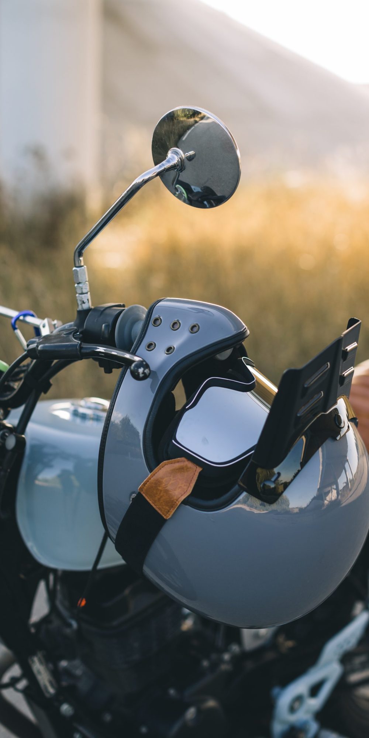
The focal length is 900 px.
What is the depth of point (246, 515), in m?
0.840
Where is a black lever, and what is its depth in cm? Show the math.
Pixel: (82, 350)
Edges: (29, 340), (149, 366)
Size in pixels = √((149 − 29)² + (366 − 340)²) = 123 px
True size ≈ 12.0 cm
Depth = focal length × true size / size in pixels = 900 × 12.0 / 123 = 87.8 cm
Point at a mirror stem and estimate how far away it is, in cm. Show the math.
Pixel: (108, 216)
Edges: (77, 309), (172, 148)
Size in pixels = √((172 − 77)² + (309 − 148)²) = 187 px
True size ≈ 18.3 cm
Depth = focal length × true size / size in pixels = 900 × 18.3 / 187 = 88.1 cm
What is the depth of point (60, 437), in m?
1.067
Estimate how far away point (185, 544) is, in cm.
85.6
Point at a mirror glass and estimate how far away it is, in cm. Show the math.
Pixel: (200, 158)
Edges: (175, 107), (220, 204)
Size in pixels = √((220 − 175)² + (204 − 107)²) = 107 px
True size ≈ 10.6 cm
Depth = focal length × true size / size in pixels = 900 × 10.6 / 107 = 89.2 cm
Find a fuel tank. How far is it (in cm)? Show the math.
Pixel: (63, 485)
Edges: (62, 400), (65, 569)
Size in pixels = √((65 − 62)² + (569 − 400)²) = 169 px
True size ≈ 19.4 cm
Depth = focal length × true size / size in pixels = 900 × 19.4 / 169 = 103.3 cm
